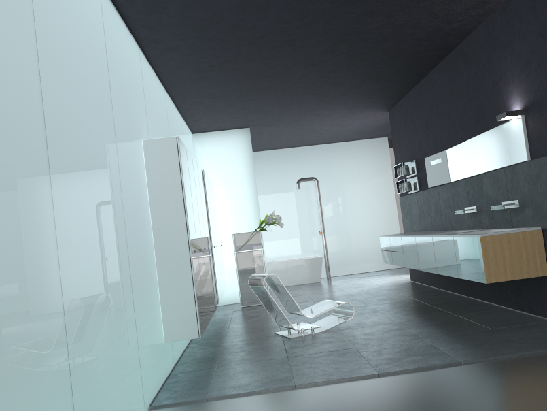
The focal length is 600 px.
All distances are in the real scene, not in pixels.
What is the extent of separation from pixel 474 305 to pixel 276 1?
5.19 metres

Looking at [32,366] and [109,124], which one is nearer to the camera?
[32,366]

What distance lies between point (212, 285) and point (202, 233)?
971mm

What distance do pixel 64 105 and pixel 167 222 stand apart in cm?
287

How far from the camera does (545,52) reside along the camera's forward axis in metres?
6.25

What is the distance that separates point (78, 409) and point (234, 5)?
436 centimetres

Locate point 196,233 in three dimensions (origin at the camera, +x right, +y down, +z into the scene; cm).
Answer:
(-94, 34, 745)

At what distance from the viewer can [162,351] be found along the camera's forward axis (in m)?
6.36

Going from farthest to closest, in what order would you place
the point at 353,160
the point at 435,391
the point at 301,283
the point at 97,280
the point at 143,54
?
1. the point at 353,160
2. the point at 301,283
3. the point at 143,54
4. the point at 435,391
5. the point at 97,280

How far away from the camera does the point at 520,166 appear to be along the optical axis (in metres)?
7.11

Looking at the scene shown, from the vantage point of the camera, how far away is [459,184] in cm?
929

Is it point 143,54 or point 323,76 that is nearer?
point 143,54

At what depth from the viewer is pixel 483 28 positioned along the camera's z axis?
25.5ft

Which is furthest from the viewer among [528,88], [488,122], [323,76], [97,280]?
[323,76]

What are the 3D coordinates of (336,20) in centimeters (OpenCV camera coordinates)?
(74, -218, 709)

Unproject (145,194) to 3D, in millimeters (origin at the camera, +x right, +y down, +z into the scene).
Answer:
(-1363, -120, 6462)

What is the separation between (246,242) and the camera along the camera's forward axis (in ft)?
40.4

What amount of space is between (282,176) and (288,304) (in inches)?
359

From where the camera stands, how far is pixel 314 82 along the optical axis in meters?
9.96

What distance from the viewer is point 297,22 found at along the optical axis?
6997 millimetres

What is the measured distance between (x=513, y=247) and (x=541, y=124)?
4.61ft

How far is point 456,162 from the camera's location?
9277 mm

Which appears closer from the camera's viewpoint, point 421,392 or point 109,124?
point 421,392
